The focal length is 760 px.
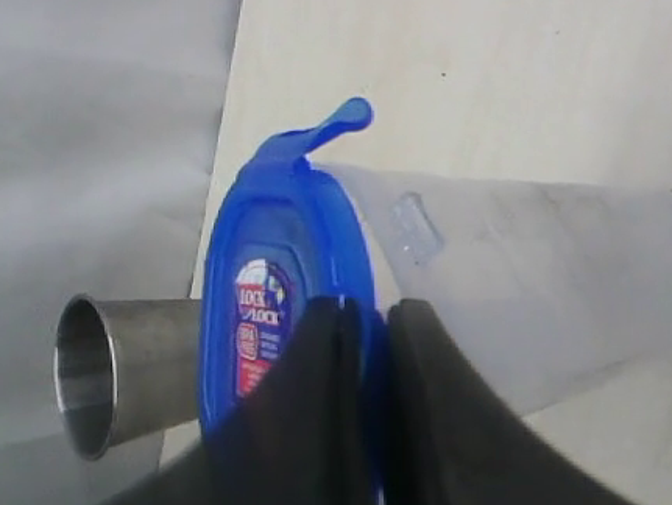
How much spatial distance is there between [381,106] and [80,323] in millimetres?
213

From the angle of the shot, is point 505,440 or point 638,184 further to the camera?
point 638,184

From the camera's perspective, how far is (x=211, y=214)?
57.4 centimetres

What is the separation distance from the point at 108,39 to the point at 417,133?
0.220 metres

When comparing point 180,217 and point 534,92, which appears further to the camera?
point 180,217

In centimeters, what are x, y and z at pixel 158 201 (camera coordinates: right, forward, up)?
(-12.6, 55.3, 3.6)

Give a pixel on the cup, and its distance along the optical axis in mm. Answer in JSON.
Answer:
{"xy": [119, 371], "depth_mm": 404}

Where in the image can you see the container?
(557,278)

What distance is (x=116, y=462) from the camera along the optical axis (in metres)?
0.615

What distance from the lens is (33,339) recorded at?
0.535 m

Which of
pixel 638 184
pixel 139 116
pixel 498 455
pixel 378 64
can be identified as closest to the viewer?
pixel 498 455

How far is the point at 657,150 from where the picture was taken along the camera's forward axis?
0.956 ft

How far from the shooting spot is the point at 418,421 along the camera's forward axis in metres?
0.082

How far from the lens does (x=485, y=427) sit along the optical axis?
8.0cm

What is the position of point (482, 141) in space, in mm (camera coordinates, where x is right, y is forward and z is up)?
(70, 362, 53)

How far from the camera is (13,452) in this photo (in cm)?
55.7

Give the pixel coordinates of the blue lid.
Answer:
[276, 303]

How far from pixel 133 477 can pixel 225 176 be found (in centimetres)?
25.1

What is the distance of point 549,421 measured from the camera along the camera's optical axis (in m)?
0.344

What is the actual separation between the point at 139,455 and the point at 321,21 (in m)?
0.371
